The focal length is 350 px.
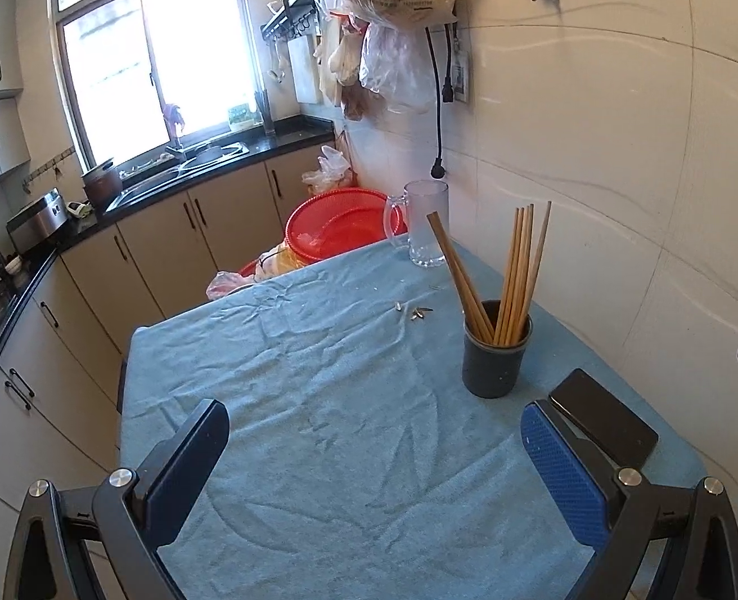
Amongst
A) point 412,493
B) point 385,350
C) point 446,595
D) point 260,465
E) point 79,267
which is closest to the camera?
point 446,595

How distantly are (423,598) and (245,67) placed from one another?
224.1cm

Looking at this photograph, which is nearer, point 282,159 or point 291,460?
point 291,460

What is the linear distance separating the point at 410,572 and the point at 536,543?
0.131 metres

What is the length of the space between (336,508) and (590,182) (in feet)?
1.925

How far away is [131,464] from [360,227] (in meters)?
0.919

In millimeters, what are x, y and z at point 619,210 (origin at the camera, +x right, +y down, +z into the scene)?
(388, -140, 422)

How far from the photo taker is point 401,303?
0.579 meters

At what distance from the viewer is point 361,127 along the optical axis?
1.166 m

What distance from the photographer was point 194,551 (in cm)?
27.8

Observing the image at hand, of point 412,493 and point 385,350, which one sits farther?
point 385,350

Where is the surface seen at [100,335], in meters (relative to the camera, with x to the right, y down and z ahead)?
(-1.361, 0.174, 1.358)

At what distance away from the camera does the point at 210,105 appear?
1.618m

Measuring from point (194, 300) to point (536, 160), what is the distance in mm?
1595

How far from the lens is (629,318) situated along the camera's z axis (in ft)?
1.538

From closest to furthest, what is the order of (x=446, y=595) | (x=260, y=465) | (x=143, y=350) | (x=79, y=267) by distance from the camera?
(x=446, y=595) < (x=260, y=465) < (x=143, y=350) < (x=79, y=267)

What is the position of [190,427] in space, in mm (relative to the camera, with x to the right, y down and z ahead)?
(-55, 39, 90)

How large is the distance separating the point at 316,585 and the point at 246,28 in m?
2.195

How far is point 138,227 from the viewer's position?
126.9 centimetres

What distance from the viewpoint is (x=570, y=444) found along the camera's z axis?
0.080 m

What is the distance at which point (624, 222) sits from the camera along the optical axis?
1.383 ft

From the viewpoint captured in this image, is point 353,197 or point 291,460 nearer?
point 291,460

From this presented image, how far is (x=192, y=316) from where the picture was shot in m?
0.623
